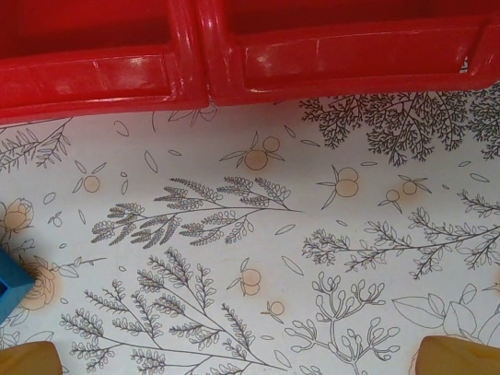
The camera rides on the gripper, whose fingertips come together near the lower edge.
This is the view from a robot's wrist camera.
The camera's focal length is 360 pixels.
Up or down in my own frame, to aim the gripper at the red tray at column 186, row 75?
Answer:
It's up in the gripper's frame.
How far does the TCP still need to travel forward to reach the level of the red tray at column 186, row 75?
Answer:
9.0 centimeters in the pointing direction.
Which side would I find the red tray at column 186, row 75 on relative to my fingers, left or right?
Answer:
Hmm, left.
